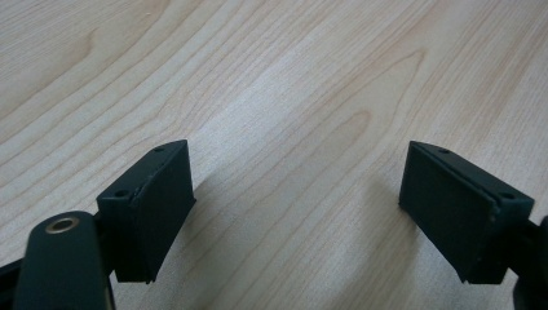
am i right that the surface at x=155, y=196 is further from camera than the surface at x=484, y=93
Return a boolean.
=> false
Say the depth of the surface at x=186, y=78. Answer in metres.
=> The distance from the camera to the surface at x=186, y=78 comes out to 0.130 metres.
In this picture, how far from the camera is the surface at x=446, y=145? Answer in metres.
=> The surface at x=446, y=145 sits 0.115 metres from the camera.
distance from camera to the surface at x=253, y=224? Answer in metres.
=> The range from the camera to the surface at x=253, y=224 is 0.101 metres.
Give me the range from the camera to the surface at x=182, y=44. Answer in metres.
=> The photo places the surface at x=182, y=44 at a depth of 0.139 metres.
I'd like the distance from the camera to the surface at x=535, y=134. Answer in metres.
=> The distance from the camera to the surface at x=535, y=134 is 0.117 metres.
how far away is the surface at x=446, y=145 from the surface at x=155, y=196
Answer in metres.
=> The distance of the surface at x=155, y=196 from the surface at x=446, y=145 is about 0.111 metres.
What is the direct line distance between the surface at x=182, y=44 and the surface at x=484, y=93? Answer in metres.
=> The surface at x=484, y=93 lies at a distance from the surface at x=182, y=44 of about 0.144 metres.
